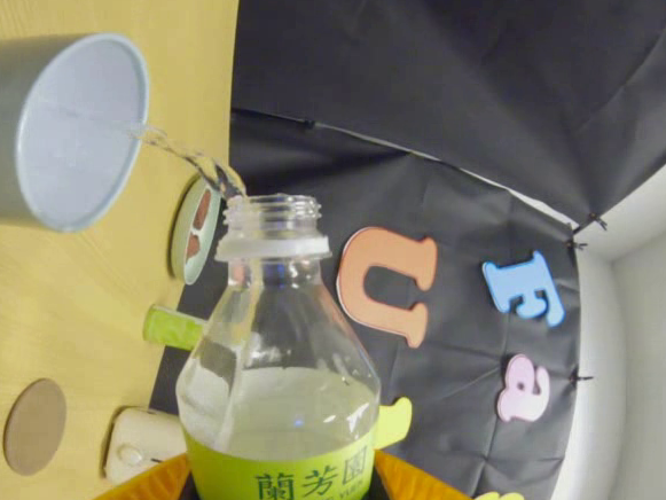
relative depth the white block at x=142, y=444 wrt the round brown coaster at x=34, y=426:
14.4 centimetres
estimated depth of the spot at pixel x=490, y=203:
116.8 centimetres
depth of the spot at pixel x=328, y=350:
9.8 centimetres
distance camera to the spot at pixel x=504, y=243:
115.2 centimetres
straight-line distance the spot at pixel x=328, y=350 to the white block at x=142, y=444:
44.7 centimetres
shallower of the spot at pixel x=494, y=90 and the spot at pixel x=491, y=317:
the spot at pixel x=494, y=90
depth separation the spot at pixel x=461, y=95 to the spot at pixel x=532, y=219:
33.7 centimetres
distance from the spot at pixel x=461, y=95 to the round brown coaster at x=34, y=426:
117.0 centimetres
